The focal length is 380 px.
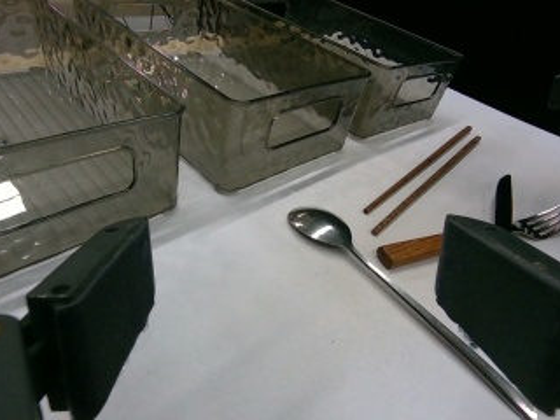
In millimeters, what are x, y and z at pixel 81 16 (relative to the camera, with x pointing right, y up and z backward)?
(-191, 186, -356)

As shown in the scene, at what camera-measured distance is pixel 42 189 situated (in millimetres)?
252

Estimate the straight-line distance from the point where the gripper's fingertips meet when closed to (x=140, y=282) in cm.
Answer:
4.7

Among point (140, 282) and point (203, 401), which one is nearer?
point (140, 282)

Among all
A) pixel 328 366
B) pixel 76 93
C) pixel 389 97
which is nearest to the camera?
pixel 328 366

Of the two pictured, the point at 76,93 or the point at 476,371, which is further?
the point at 76,93

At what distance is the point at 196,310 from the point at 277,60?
0.979 feet

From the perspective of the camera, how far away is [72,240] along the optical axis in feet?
0.705

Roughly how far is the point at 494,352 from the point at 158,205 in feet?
0.712

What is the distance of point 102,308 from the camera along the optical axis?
0.224ft

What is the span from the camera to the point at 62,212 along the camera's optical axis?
199 millimetres

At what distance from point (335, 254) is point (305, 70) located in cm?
20.8

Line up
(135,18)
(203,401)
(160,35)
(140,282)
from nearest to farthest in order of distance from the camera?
(140,282), (203,401), (135,18), (160,35)

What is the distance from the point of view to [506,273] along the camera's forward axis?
0.067 m

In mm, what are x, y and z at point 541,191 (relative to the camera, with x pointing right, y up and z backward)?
(262, 18, -388)

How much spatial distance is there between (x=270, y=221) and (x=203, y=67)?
279 millimetres

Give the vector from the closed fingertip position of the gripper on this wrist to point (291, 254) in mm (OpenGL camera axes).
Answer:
(2, -22, -140)

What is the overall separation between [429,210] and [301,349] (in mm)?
182

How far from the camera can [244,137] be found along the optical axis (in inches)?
10.22

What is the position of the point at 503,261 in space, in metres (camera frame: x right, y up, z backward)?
(0.039, -0.009, -0.068)

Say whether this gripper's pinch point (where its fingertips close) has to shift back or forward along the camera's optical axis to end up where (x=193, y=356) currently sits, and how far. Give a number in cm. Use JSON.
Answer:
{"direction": "forward", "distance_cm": 7.4}

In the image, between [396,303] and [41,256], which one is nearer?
[41,256]

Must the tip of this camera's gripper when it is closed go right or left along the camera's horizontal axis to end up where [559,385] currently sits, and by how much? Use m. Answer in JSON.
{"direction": "right", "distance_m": 0.040}

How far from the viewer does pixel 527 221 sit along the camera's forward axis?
33.2 cm

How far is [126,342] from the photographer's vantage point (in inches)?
3.13

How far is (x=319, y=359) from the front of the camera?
0.200m

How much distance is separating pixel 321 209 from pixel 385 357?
118 millimetres
